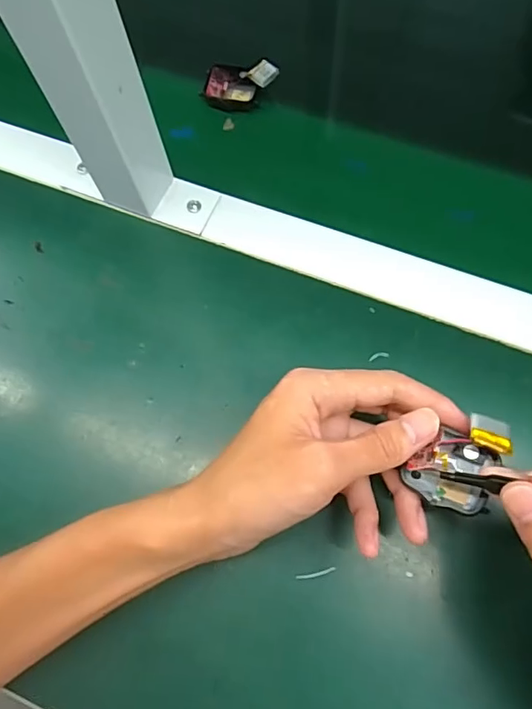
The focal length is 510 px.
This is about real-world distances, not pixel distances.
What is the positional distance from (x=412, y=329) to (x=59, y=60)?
0.25 metres

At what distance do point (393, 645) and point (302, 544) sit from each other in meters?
0.07

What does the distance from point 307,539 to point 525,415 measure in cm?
15.5

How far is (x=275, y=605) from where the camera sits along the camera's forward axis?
285 mm

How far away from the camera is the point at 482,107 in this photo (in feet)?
3.53

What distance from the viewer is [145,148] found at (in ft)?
1.09

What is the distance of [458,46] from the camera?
104.3cm

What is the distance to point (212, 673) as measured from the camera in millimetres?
276

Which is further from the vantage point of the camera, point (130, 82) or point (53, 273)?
point (53, 273)

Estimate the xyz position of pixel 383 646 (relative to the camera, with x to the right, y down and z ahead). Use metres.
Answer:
(0.065, 0.161, 0.278)

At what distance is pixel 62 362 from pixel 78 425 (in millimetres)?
46

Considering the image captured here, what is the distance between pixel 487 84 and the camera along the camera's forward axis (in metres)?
1.05

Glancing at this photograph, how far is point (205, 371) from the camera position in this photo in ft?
1.10

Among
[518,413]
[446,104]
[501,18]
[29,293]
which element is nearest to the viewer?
[518,413]

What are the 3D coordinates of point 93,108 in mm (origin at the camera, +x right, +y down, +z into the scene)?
(-94, -134, 276)

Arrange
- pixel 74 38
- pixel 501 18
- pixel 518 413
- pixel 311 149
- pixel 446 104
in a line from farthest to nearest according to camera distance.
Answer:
pixel 446 104 → pixel 501 18 → pixel 311 149 → pixel 518 413 → pixel 74 38

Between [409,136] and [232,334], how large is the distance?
1047mm

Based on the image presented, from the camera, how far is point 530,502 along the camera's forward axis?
20.9cm

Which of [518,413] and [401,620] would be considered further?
[518,413]

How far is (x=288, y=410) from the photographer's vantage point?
245mm

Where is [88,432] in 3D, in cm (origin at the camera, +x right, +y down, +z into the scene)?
(-11.6, 5.1, 32.9)

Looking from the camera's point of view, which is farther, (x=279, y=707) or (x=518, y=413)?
(x=518, y=413)

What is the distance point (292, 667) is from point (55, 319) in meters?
0.27
